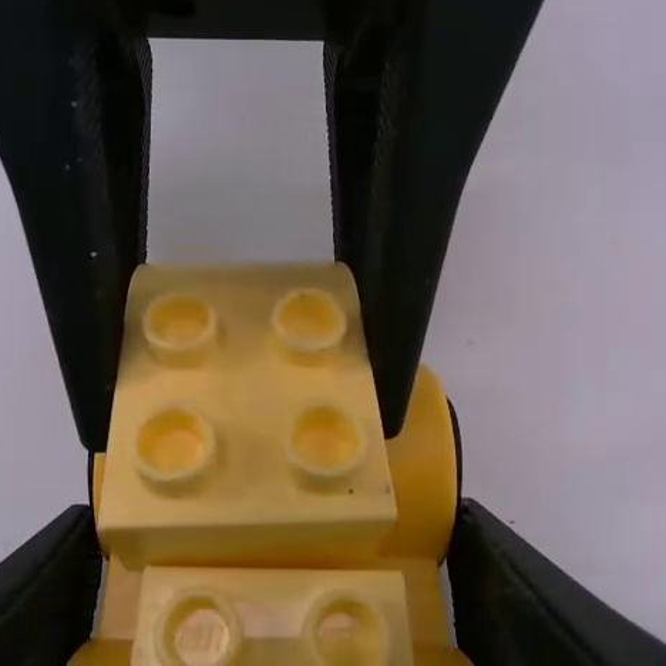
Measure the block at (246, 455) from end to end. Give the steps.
Physical size ≈ 4.0 cm
Edges: (245, 265), (248, 564)
Size in the image = √((248 − 245)² + (564 − 265)²) = 299 px
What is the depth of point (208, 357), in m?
0.071
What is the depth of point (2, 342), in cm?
13.2
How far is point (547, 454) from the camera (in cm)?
11.4
